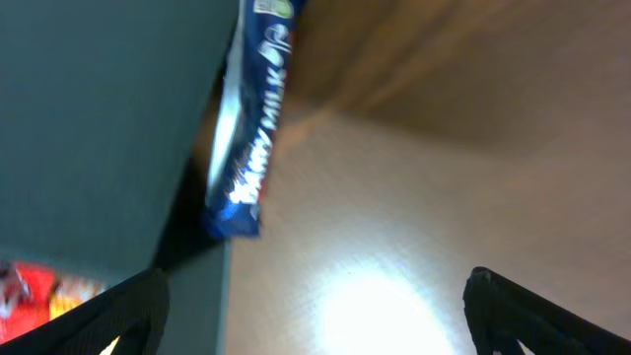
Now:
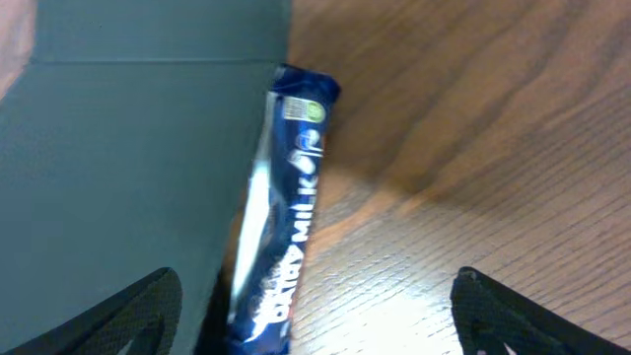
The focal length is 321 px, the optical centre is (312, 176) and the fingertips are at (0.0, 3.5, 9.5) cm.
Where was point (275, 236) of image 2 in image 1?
[246, 125]
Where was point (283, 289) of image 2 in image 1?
[253, 171]
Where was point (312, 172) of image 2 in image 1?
[279, 64]
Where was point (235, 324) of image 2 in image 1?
[211, 206]
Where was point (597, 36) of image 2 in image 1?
out of view
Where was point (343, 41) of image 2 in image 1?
out of view
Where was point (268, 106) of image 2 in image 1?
[241, 2]
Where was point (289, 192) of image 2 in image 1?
[258, 84]
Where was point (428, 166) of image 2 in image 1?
[388, 66]
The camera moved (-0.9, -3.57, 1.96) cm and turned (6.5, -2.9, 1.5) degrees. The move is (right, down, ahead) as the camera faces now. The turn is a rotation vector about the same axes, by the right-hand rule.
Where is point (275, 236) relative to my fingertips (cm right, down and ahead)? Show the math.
In image 1: (246, 125)
Lens distortion: small
Without the rotation = (246, 125) rotated by (-6.5, 2.9, -1.5) degrees = (263, 164)
Disparity in y = 164 − 236 = -72 px
Pixels from centre = 164 − 176 = -12 px
Depth = (focal length × move down − pixels from centre × move ahead) / disparity = (321 × (-3.57) − (-12) × 1.96) / (-72) = (-1145.97 − (-23.52)) / (-72) = -1122.45 / (-72) = 15.6 cm
Right of the camera = (x − centre x) × depth / focal length = (275 − 312) × 15.6 / 321 = -1.8 cm
Down from the camera = (y − centre y) × depth / focal length = (236 − 176) × 15.6 / 321 = 2.9 cm
From the fingertips = (right, down, depth) − fingertips = (-1.8, 2.9, 15.6) − (0.0, 3.5, 9.5) = (-1.8, -0.6, 6.1) cm
Between the fingers? no
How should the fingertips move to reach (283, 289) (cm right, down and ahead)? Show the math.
In image 1: (253, 171)
Lens distortion: small
Without the rotation = (253, 171) rotated by (-6.5, 2.9, -1.5) degrees = (270, 209)
Disparity in y = 209 − 289 = -80 px
Pixels from centre = 209 − 176 = 33 px
Depth = (focal length × move down − pixels from centre × move ahead) / disparity = (321 × (-3.57) − 33 × 1.96) / (-80) = (-1145.97 − 64.68) / (-80) = -1210.65 / (-80) = 15.1 cm
Right of the camera = (x − centre x) × depth / focal length = (283 − 312) × 15.1 / 321 = -1.4 cm
Down from the camera = (y − centre y) × depth / focal length = (289 − 176) × 15.1 / 321 = 5.3 cm
From the fingertips = (right, down, depth) − fingertips = (-1.4, 5.3, 15.1) − (0.0, 3.5, 9.5) = (-1.4, 1.8, 5.6) cm
Between the fingers? no
